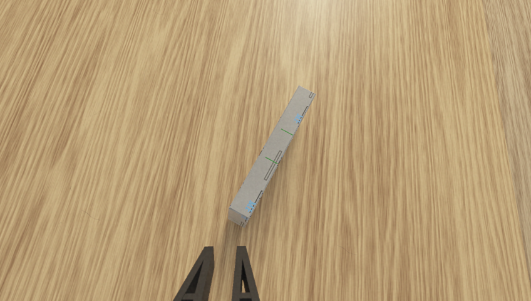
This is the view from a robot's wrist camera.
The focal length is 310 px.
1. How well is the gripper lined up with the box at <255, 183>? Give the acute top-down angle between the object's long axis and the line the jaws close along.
62 deg
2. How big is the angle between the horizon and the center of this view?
69 deg
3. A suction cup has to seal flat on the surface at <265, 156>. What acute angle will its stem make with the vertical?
0 deg
